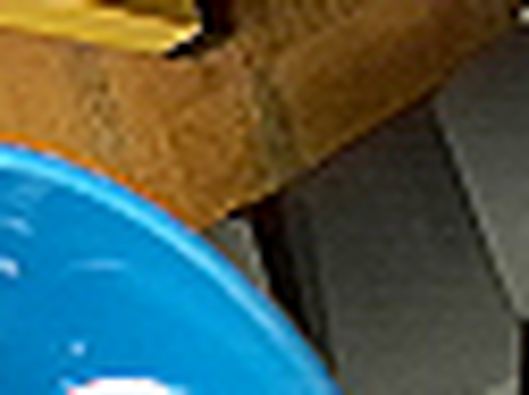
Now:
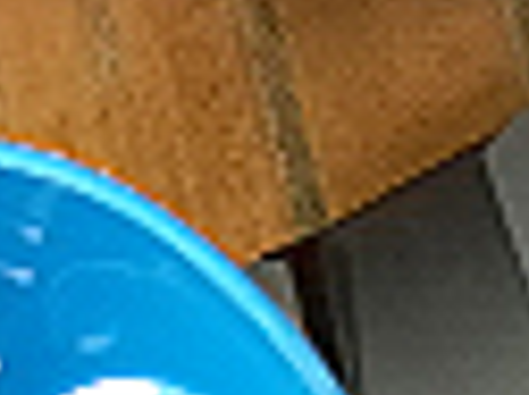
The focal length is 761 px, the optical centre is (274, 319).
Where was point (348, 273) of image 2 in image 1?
[308, 228]
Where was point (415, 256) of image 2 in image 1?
[372, 207]
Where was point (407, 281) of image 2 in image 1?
[365, 233]
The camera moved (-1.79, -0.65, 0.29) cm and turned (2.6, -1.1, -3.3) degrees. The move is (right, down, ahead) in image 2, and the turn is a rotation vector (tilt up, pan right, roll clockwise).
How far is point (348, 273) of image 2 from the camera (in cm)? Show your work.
In image 1: (308, 228)
Lens distortion: small
With the camera's turn undone = (308, 228) rotated by (-2.6, 1.1, 3.3) degrees = (327, 265)
Parallax in x = 327 - 348 = -21 px
Pixels from centre = 327 - 274 = 53 px
Depth = (focal length * move right - pixels from centre * move ahead) / parallax = (761 * (-1.79) - 53 * 0.29) / (-21) = (-1362.19 - 15.37) / (-21) = -1377.56 / (-21) = 65.6 cm
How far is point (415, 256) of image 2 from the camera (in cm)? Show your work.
In image 1: (372, 207)
Lens distortion: small
With the camera's turn undone = (372, 207) rotated by (-2.6, 1.1, 3.3) degrees = (392, 248)
Parallax in x = 392 - 415 = -23 px
Pixels from centre = 392 - 274 = 118 px
Depth = (focal length * move right - pixels from centre * move ahead) / parallax = (761 * (-1.79) - 118 * 0.29) / (-23) = (-1362.19 - 34.22) / (-23) = -1396.41 / (-23) = 60.7 cm
